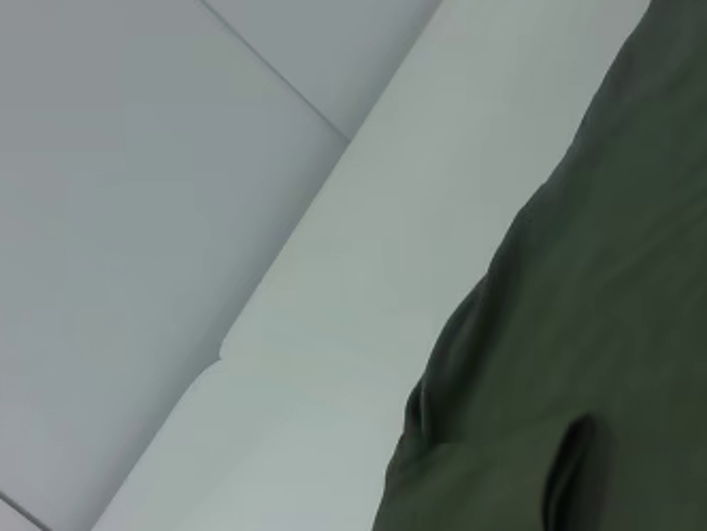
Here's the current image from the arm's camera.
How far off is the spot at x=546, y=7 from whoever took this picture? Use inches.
33.8 in
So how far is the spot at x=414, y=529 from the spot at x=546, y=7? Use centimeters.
45.7 cm
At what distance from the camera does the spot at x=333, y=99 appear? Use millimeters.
1023 mm
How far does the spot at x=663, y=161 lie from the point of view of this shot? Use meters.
0.578 m
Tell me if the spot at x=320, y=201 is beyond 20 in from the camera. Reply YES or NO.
YES
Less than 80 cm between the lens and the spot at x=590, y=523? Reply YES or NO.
YES
